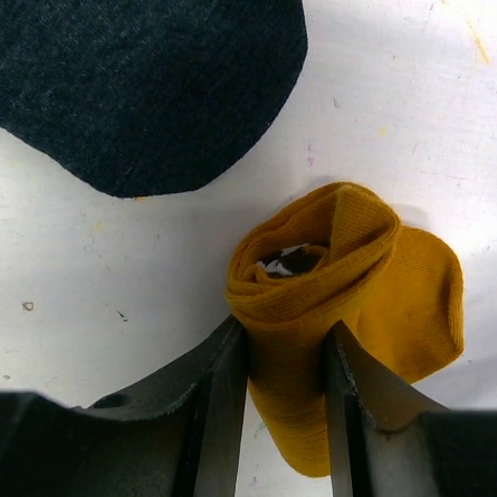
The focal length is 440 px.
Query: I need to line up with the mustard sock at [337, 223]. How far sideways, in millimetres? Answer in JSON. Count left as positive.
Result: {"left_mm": -15}
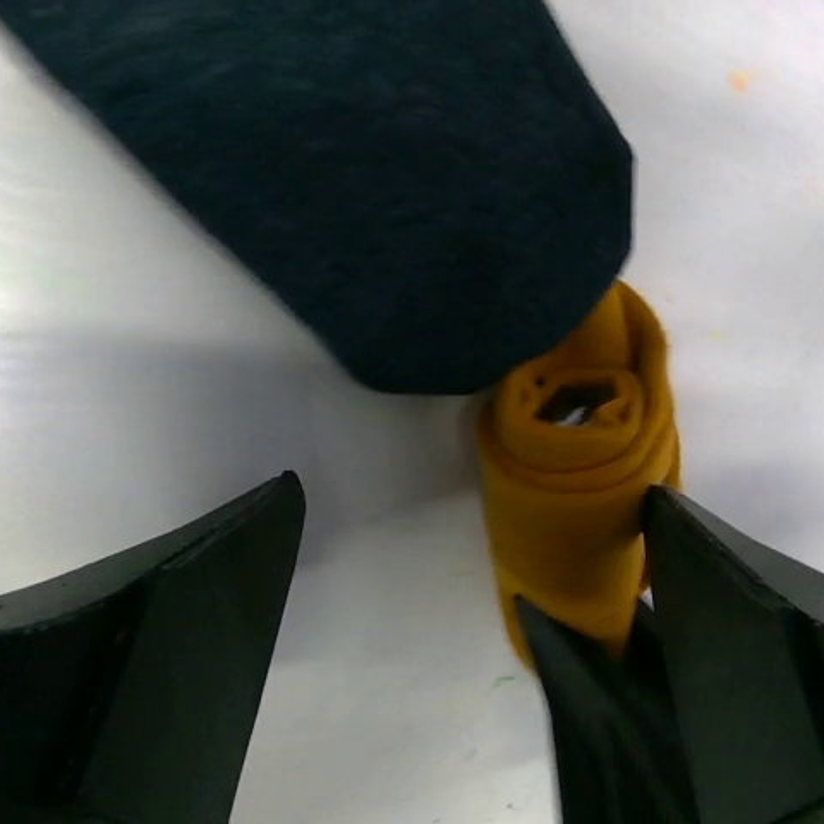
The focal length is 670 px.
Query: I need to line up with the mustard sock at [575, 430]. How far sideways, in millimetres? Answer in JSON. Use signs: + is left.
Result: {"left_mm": -22}
